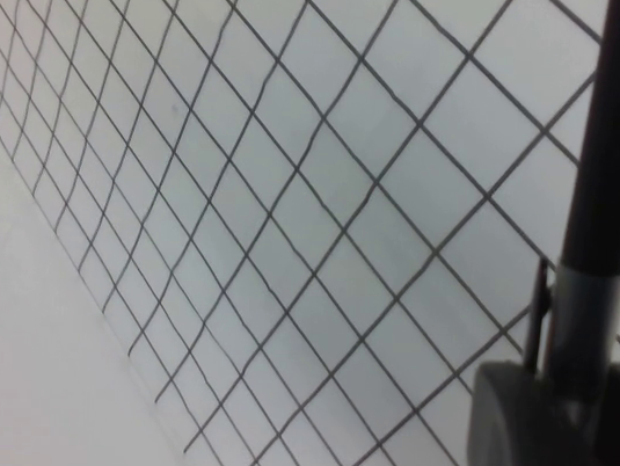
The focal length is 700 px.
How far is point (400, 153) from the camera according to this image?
1.269 ft

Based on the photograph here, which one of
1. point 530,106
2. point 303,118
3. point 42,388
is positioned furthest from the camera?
point 42,388

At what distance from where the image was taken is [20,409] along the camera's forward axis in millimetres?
582

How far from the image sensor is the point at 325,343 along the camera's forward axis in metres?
0.453

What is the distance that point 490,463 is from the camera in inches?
3.94

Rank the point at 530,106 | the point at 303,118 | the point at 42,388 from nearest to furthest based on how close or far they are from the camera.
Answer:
the point at 530,106
the point at 303,118
the point at 42,388

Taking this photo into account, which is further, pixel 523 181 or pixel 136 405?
pixel 136 405

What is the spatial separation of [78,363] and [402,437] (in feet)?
1.117

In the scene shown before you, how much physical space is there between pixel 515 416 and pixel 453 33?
292 mm

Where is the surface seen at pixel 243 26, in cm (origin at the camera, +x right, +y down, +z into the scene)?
(-4.3, -13.5, 45.7)

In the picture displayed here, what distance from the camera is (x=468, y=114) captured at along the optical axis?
1.157 feet

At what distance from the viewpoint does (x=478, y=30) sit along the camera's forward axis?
342mm

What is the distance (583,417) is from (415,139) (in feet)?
0.914

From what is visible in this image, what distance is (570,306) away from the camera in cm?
11.0

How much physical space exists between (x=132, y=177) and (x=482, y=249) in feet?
1.074

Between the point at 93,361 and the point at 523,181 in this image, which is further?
the point at 93,361

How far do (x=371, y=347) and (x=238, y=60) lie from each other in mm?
208

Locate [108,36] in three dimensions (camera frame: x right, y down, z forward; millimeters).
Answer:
(-163, -159, 565)

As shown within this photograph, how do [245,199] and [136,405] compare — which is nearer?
[245,199]

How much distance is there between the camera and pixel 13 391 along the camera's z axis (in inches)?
23.16

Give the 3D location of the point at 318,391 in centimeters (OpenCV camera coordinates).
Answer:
(0.5, 10.5, 46.3)

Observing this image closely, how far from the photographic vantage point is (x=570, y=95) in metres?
0.315

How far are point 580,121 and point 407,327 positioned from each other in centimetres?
15.0
